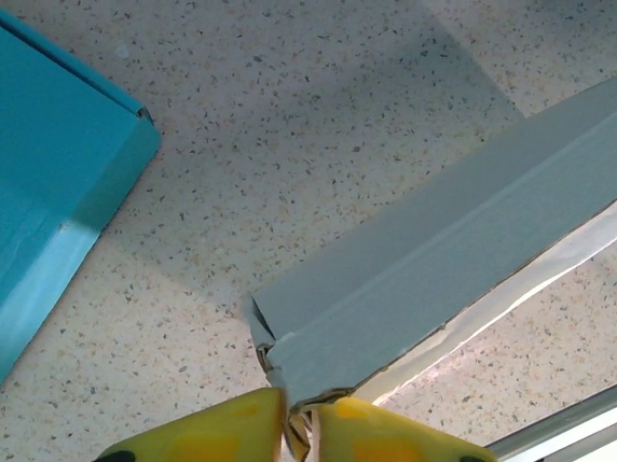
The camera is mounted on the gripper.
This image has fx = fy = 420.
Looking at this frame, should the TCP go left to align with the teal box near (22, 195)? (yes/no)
Yes
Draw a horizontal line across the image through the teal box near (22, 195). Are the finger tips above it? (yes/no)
No
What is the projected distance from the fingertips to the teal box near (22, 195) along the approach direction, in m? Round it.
About 0.11m
